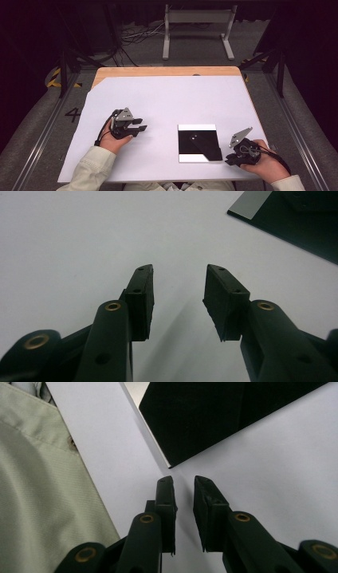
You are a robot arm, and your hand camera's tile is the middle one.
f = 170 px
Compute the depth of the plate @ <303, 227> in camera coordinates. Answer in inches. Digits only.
7.6
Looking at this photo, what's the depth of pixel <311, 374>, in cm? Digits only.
4.6
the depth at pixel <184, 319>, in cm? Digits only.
14.0
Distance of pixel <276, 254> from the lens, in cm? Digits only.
17.9
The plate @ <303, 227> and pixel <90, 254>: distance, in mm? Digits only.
232
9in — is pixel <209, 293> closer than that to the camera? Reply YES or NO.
YES
